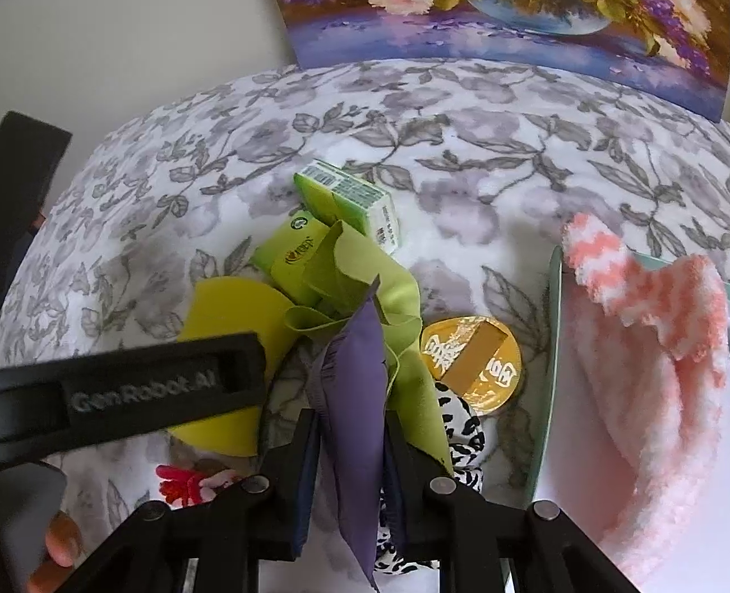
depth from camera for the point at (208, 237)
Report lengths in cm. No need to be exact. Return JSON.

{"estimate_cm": 26}

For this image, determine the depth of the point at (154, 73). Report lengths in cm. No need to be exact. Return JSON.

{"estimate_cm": 45}

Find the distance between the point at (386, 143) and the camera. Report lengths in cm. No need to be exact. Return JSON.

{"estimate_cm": 26}

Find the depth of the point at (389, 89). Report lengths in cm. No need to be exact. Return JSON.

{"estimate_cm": 32}

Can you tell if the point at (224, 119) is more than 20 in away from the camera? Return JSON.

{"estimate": false}

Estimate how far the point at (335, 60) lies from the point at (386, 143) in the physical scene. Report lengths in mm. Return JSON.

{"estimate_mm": 226}

